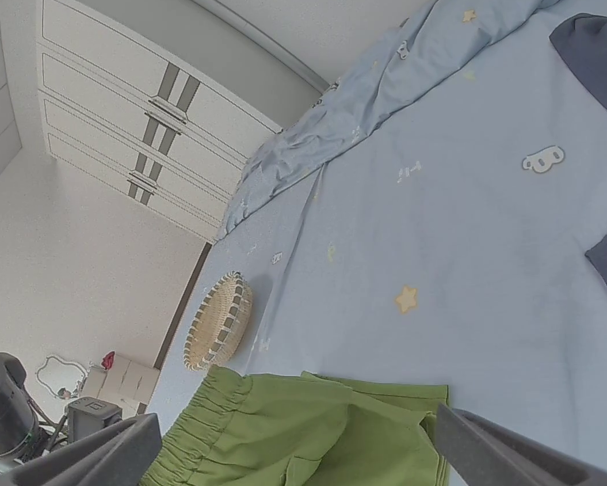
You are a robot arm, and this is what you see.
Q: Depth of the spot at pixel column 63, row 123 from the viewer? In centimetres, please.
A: Depth: 171.2 centimetres.
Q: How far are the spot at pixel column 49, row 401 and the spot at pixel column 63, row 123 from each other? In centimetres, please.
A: Straight line: 293.7 centimetres.
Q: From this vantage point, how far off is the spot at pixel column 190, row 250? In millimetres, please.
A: 3779 millimetres, roughly.
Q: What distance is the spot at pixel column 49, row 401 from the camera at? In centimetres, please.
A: It's about 238.8 centimetres away.
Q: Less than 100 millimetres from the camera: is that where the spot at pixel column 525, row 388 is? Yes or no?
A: No.
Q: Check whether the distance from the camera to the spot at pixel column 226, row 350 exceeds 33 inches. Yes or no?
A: No.
